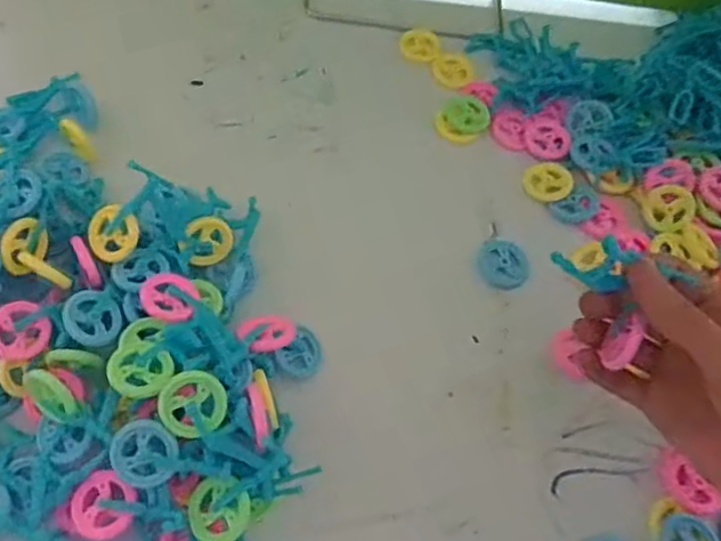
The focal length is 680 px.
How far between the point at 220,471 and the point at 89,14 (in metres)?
0.330

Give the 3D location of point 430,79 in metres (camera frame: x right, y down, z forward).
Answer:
(0.045, -0.135, 0.477)

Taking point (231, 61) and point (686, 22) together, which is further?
point (686, 22)

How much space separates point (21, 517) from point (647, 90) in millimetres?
452

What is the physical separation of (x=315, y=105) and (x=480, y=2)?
6.81 inches

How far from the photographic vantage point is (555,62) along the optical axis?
0.478 m

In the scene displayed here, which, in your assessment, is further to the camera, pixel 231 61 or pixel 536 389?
pixel 231 61

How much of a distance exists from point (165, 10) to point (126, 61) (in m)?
0.053

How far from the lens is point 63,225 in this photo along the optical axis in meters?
0.357

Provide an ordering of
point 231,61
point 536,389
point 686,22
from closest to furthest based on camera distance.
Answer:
point 536,389
point 231,61
point 686,22

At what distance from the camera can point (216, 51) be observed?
0.456m

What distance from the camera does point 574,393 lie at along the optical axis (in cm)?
40.7

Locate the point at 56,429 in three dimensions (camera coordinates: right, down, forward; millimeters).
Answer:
(-146, 75, 315)

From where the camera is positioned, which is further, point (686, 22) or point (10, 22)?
point (686, 22)

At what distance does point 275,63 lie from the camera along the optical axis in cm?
46.4

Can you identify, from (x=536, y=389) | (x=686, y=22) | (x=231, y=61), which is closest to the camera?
(x=536, y=389)

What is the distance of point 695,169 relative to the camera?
0.466 metres

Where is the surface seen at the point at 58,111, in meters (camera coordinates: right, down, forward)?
(-0.191, -0.100, 0.400)

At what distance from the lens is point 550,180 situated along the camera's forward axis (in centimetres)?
45.8

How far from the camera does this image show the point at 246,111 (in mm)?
440

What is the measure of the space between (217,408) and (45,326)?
0.103m

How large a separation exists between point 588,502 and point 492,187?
192 millimetres

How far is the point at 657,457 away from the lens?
1.287ft
